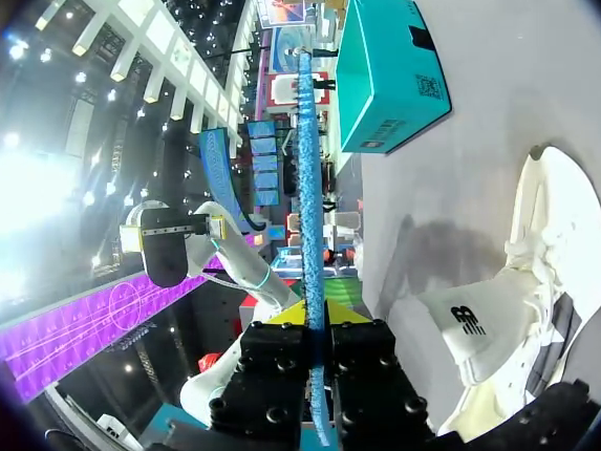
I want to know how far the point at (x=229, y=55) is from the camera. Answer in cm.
663 centimeters.
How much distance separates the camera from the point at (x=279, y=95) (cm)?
673 centimeters.
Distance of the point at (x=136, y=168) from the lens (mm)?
4621 millimeters.
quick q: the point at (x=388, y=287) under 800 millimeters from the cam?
Yes.
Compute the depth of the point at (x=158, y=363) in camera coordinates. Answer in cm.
460 centimeters.
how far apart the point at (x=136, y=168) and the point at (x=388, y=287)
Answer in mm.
6367 millimeters.
